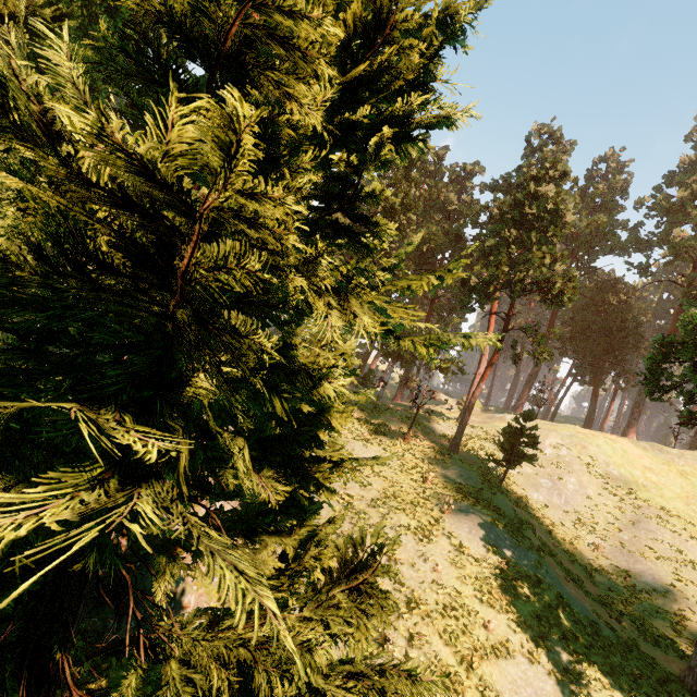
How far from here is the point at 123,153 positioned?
1.04m

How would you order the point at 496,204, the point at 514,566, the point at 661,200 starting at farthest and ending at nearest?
1. the point at 661,200
2. the point at 496,204
3. the point at 514,566

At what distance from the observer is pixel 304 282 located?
6.40 feet

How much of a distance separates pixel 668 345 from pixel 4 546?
2229cm

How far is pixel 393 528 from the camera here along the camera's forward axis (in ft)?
51.7

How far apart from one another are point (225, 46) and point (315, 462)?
497 cm

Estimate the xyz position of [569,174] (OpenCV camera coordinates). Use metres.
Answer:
(16.72, -13.17, 26.42)

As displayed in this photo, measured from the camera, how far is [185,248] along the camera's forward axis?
125 centimetres

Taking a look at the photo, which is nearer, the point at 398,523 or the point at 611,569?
the point at 398,523

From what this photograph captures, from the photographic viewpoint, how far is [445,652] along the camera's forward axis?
11219mm

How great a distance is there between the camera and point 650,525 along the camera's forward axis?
25.3 metres

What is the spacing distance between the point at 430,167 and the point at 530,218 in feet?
91.6

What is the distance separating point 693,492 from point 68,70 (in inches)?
1810

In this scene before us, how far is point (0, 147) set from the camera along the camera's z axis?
9.47 feet

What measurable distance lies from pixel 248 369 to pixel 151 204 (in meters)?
0.67

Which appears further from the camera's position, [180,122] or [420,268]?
[420,268]

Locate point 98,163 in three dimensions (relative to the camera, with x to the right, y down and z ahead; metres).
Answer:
(-0.75, -0.56, 1.05)

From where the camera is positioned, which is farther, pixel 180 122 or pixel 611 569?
pixel 611 569

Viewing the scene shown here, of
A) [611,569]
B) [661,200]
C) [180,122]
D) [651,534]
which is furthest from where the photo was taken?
[661,200]

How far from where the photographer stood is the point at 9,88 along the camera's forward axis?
4.77 feet

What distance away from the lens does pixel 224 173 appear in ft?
3.62

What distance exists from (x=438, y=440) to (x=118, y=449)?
3176cm

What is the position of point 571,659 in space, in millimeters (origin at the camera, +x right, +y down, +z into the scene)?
(7918, 11055, 12391)
